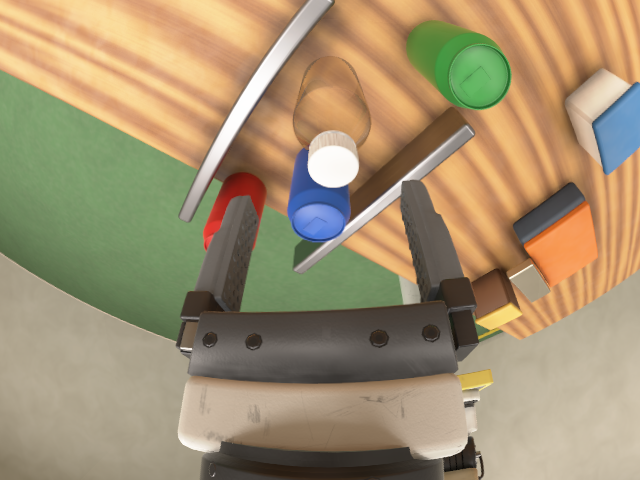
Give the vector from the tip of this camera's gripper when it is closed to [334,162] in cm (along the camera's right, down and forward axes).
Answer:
(0.5, -2.6, 2.7)

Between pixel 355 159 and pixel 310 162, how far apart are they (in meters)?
0.026

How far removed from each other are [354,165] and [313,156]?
0.024 metres

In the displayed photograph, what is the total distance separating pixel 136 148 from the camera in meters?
1.162

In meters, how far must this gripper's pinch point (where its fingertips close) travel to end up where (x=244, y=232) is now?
0.040

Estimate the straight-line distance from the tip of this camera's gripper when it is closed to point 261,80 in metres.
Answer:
0.173

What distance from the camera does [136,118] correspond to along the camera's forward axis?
299 millimetres

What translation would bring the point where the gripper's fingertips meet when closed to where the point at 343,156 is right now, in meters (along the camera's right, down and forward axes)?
(0.010, -0.028, 0.024)

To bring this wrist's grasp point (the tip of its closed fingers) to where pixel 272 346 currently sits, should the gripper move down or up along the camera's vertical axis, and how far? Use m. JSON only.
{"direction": "down", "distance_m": 0.045}

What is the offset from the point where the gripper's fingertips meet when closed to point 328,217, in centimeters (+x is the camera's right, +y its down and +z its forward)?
(0.6, -0.4, 14.8)

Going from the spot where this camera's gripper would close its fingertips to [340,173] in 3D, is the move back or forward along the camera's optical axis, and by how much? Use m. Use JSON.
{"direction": "forward", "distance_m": 0.033}

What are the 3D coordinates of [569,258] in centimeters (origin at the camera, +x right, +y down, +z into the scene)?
(50.3, 3.7, 40.9)

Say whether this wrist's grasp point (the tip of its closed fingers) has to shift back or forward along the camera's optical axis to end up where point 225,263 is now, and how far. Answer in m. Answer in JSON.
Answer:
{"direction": "back", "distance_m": 0.028}

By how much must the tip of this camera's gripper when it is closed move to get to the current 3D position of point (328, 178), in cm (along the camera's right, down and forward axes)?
(0.2, -1.8, 3.6)

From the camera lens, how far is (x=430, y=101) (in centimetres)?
28.8

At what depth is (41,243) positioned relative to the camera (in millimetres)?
1785

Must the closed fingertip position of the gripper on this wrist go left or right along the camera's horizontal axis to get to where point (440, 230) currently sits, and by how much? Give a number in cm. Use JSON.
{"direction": "right", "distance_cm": 4.1}

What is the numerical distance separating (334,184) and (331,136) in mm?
29

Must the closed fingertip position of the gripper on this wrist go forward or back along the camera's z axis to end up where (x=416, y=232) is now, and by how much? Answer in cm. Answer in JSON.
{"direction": "back", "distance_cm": 3.0}

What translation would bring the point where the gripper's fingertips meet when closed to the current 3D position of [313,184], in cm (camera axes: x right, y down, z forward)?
(-0.9, -3.6, 14.2)
